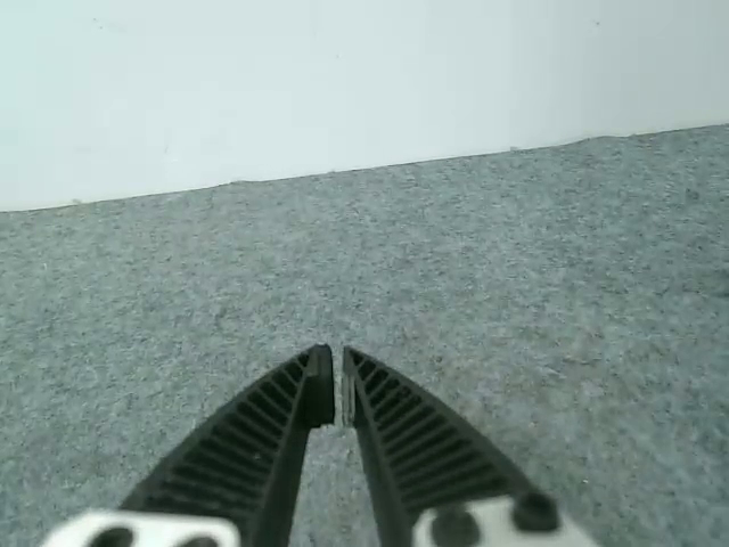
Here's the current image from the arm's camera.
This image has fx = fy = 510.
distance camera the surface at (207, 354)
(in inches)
15.4 inches
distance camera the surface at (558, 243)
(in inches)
18.3 inches
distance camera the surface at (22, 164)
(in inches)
21.6 inches
